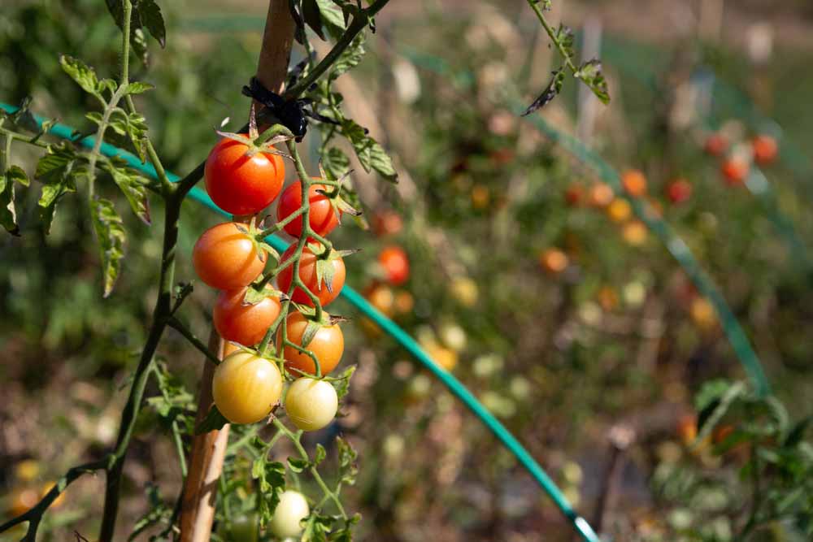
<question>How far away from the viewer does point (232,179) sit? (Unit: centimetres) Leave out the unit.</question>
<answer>46.9</answer>
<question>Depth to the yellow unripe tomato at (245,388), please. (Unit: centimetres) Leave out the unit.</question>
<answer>44.8</answer>
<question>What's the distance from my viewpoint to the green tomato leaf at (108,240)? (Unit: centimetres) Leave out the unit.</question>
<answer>43.3</answer>
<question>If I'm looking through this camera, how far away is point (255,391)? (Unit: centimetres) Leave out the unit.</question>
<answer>44.9</answer>
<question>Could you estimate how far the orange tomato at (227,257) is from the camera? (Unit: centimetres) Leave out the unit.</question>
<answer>46.4</answer>
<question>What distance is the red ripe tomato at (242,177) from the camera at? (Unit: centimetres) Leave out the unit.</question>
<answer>46.8</answer>
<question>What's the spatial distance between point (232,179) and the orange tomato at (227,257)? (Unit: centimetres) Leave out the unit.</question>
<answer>3.0</answer>
